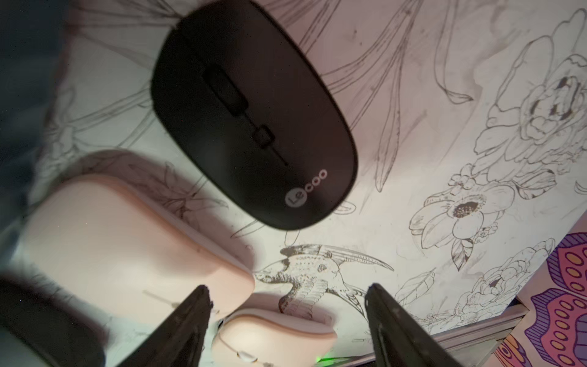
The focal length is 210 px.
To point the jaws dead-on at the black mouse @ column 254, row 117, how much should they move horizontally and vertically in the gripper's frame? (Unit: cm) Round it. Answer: Left 1 centimeter; up 7 centimeters.
